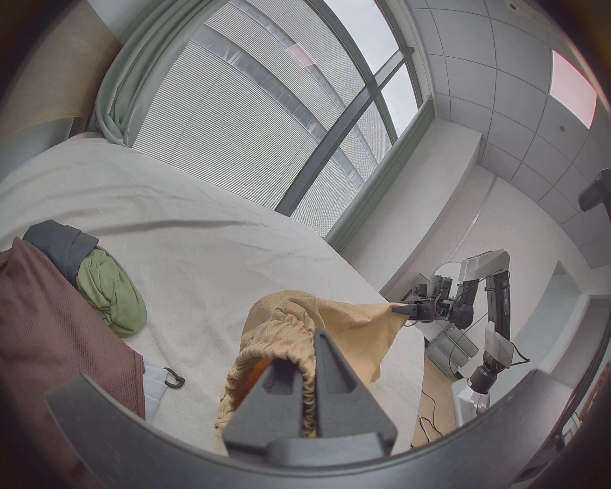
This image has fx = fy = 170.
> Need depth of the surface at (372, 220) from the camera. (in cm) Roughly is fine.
About 216cm.
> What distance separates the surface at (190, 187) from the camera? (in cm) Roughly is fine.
About 66cm.
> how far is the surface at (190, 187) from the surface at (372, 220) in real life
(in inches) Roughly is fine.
About 83in.
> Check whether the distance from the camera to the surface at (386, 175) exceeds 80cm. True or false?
True.
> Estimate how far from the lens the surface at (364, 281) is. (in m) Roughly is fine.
About 1.18m.
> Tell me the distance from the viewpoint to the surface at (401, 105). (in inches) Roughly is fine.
About 60in.
